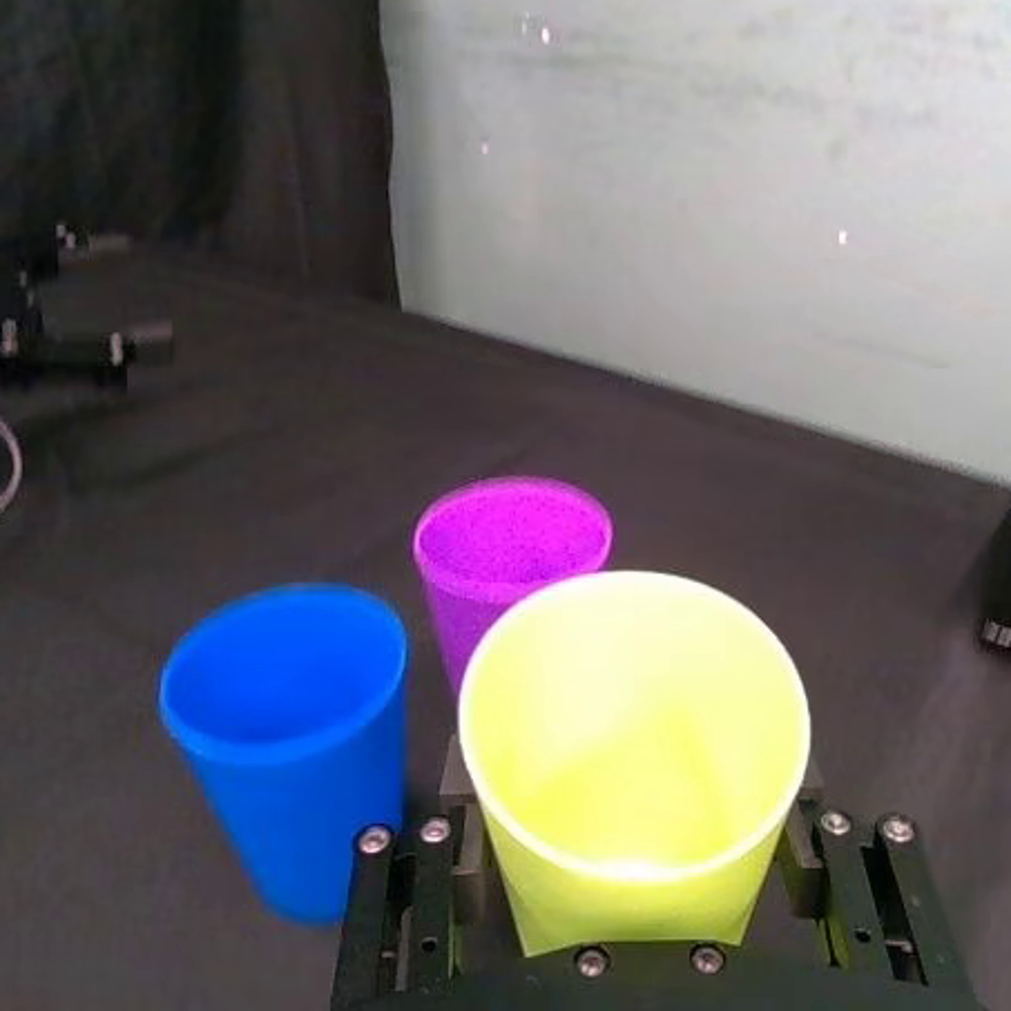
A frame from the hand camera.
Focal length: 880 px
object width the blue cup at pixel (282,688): 5.6 centimetres.
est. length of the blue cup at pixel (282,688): 9.2 centimetres.
